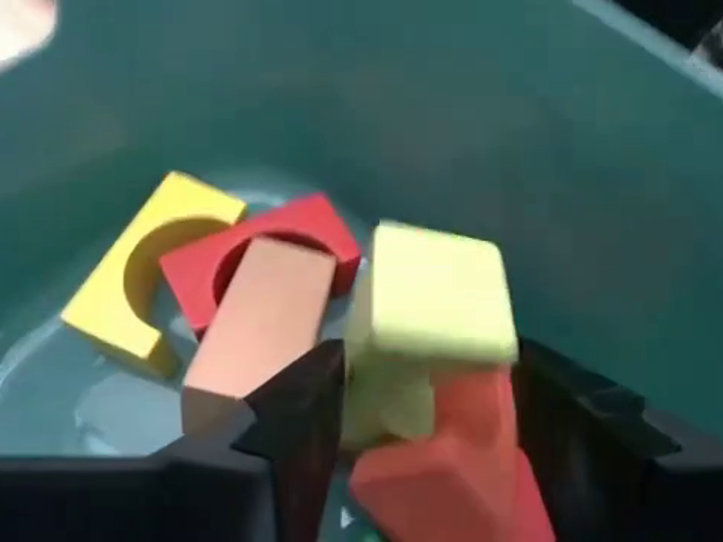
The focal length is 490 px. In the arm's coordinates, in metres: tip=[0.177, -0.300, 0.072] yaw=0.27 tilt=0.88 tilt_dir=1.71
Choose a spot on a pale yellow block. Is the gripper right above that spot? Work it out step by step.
Pale yellow block: pixel (424, 307)
Where the gripper would land: (430, 355)
Offset right in the image ≈ -0.004 m
Offset up in the image ≈ 0.005 m
Image right, in the arm's axes = (cos(yaw), sin(yaw)) = (cos(0.27), sin(0.27)) = (0.964, 0.267)
Image up, in the arm's axes = (-sin(yaw), cos(yaw)) = (-0.267, 0.964)
Move = offset right * image right + offset up * image up = -0.004 * (0.964, 0.267) + 0.005 * (-0.267, 0.964) = (-0.005, 0.004) m
Goal = tip + move = (0.177, -0.300) + (-0.005, 0.004) = (0.172, -0.296) m
Length of the move = sqrt((-0.005)^2 + 0.004^2) = 0.006 m
Lined up (within 0.02 m)? 0.006 < 0.02, so yes
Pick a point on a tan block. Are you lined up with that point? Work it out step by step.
Tan block: pixel (252, 325)
Where the gripper would land: (430, 355)
Offset right in the image ≈ -0.043 m
Offset up in the image ≈ 0.016 m
Image right, in the arm's axes = (cos(yaw), sin(yaw)) = (cos(0.27), sin(0.27)) = (0.964, 0.267)
Image up, in the arm's axes = (-sin(yaw), cos(yaw)) = (-0.267, 0.964)
Move = offset right * image right + offset up * image up = -0.043 * (0.964, 0.267) + 0.016 * (-0.267, 0.964) = (-0.046, 0.004) m
Goal = tip + move = (0.177, -0.300) + (-0.046, 0.004) = (0.131, -0.296) m
Length of the move = sqrt((-0.046)^2 + 0.004^2) = 0.046 m
Lined up (within 0.02 m)? 0.046 >= 0.02, so no
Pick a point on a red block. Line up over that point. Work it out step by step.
Red block: pixel (463, 450)
Where the gripper would land: (430, 355)
Offset right in the image ≈ 0.008 m
Offset up in the image ≈ -0.019 m
Image right, in the arm's axes = (cos(yaw), sin(yaw)) = (cos(0.27), sin(0.27)) = (0.964, 0.267)
Image up, in the arm's axes = (-sin(yaw), cos(yaw)) = (-0.267, 0.964)
Move = offset right * image right + offset up * image up = 0.008 * (0.964, 0.267) + (-0.019) * (-0.267, 0.964) = (0.013, -0.016) m
Goal = tip + move = (0.177, -0.300) + (0.013, -0.016) = (0.190, -0.316) m
Length of the move = sqrt(0.013^2 + (-0.016)^2) = 0.021 m
Already lined up (within 0.02 m)? 0.021 >= 0.02, so no
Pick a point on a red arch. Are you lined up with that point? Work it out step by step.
Red arch: pixel (298, 240)
Where the gripper would land: (430, 355)
Offset right in the image ≈ -0.033 m
Offset up in the image ≈ 0.053 m
Image right, in the arm's axes = (cos(yaw), sin(yaw)) = (cos(0.27), sin(0.27)) = (0.964, 0.267)
Image up, in the arm's axes = (-sin(yaw), cos(yaw)) = (-0.267, 0.964)
Move = offset right * image right + offset up * image up = -0.033 * (0.964, 0.267) + 0.053 * (-0.267, 0.964) = (-0.046, 0.042) m
Goal = tip + move = (0.177, -0.300) + (-0.046, 0.042) = (0.131, -0.258) m
Length of the move = sqrt((-0.046)^2 + 0.042^2) = 0.062 m
Lined up (within 0.02 m)? 0.062 >= 0.02, so no
